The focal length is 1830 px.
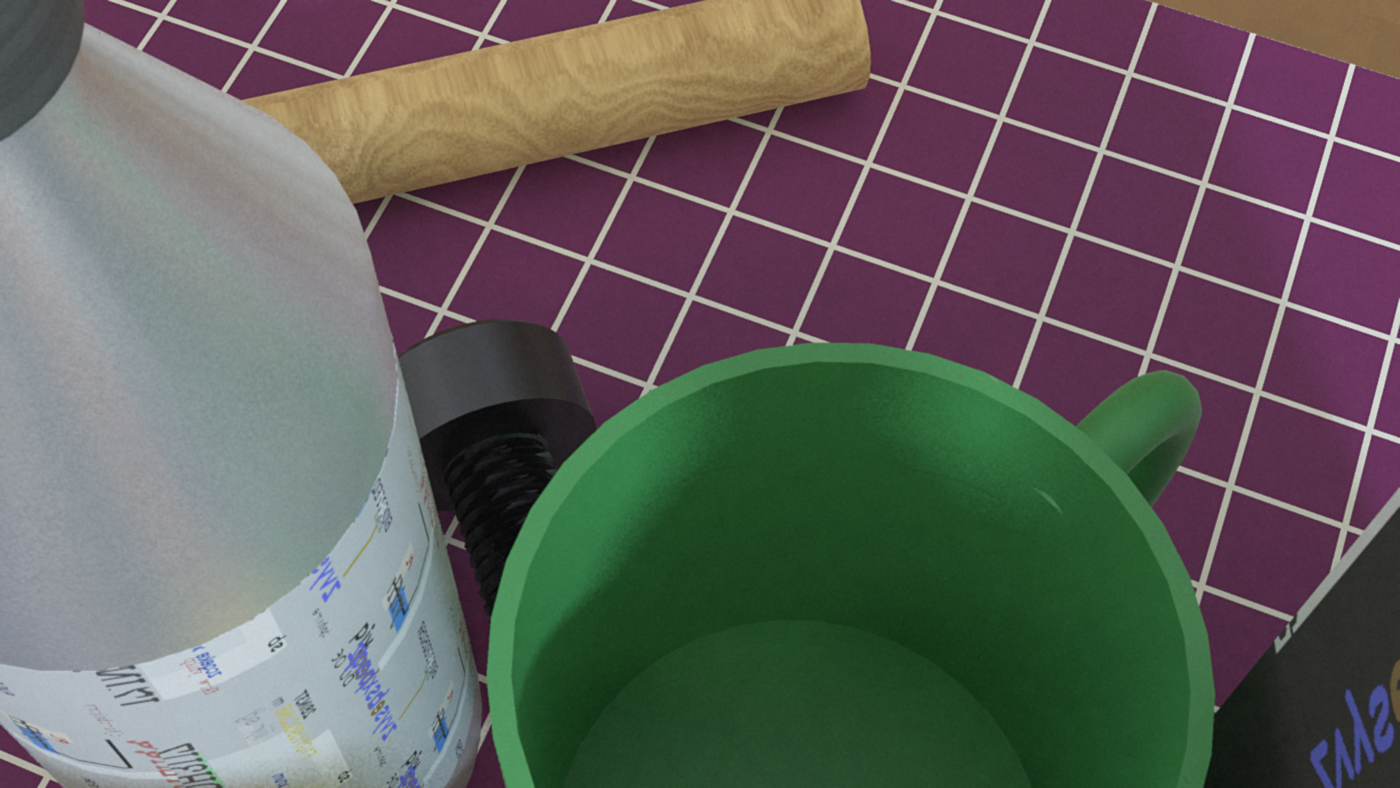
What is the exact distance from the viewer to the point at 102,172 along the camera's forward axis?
0.551ft

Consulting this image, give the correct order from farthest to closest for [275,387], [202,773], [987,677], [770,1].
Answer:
[770,1], [987,677], [202,773], [275,387]

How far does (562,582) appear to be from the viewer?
0.838 feet

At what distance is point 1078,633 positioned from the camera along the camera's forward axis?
27.0cm

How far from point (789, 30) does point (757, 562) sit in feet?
0.393

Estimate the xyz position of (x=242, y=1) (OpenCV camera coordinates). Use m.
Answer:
(-0.100, -0.086, 0.401)

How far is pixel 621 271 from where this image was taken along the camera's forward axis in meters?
0.369

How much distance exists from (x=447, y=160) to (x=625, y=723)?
4.64 inches

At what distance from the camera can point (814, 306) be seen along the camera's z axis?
1.201 feet

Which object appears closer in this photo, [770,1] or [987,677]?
[987,677]

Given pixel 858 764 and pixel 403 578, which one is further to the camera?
pixel 858 764

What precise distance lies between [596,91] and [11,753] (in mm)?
164

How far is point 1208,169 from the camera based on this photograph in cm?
38.4

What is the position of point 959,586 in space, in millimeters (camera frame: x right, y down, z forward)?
(42, 31, 296)

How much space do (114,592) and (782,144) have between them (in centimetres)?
22.5

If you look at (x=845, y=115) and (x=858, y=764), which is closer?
(x=858, y=764)

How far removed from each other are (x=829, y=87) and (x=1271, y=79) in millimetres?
99

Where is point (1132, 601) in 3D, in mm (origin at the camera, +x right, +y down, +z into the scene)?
(58, 28, 246)

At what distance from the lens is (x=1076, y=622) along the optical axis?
0.882ft

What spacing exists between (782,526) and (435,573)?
62 millimetres

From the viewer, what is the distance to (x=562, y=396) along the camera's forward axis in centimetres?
31.9

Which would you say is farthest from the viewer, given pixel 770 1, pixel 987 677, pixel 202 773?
pixel 770 1

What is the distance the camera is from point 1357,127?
39.0 centimetres
